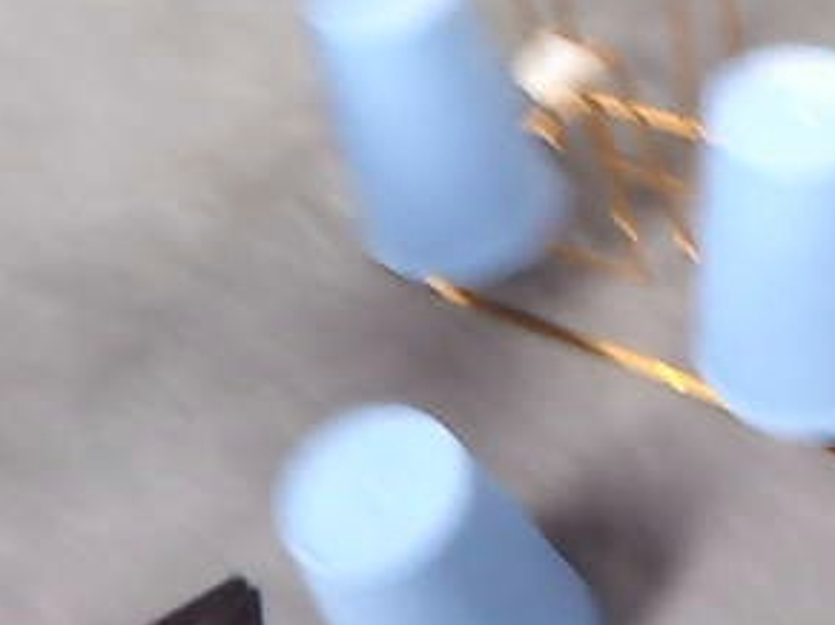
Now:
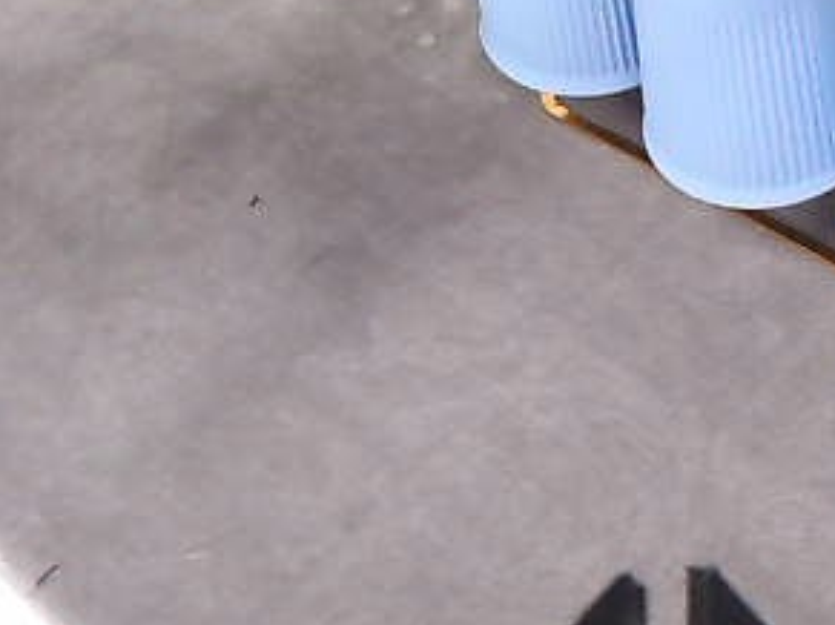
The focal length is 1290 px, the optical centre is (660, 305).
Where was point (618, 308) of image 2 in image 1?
[514, 459]
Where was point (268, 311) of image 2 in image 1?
[197, 506]
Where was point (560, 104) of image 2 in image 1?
[446, 285]
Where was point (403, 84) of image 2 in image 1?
[303, 283]
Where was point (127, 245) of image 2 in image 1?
[62, 463]
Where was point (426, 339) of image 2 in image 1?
hidden
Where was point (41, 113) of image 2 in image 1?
out of view
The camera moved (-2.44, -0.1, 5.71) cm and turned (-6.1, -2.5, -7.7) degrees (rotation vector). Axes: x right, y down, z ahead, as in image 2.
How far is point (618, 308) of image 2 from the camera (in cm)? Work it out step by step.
Match in image 1: (514, 459)
Lens distortion: small
Without the rotation = (514, 459) rotated by (6.1, 2.5, 7.7) degrees = (561, 304)
Disparity in x = 561 - 618 = -57 px
Pixels from centre = 561 - 660 = -99 px
Depth = (focal length × move right - pixels from centre × move ahead) / disparity = (1290 × (-2.44) - (-99) × 5.71) / (-57) = (-3147.6 - (-565.29)) / (-57) = -2582.31 / (-57) = 45.3 cm
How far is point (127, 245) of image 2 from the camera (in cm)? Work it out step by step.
Match in image 1: (62, 463)
Lens distortion: small
Without the rotation = (62, 463) rotated by (6.1, 2.5, 7.7) degrees = (125, 248)
Disparity in y = 248 - 245 = 3 px, too small to triangulate
Depth ≈ 50.3 cm
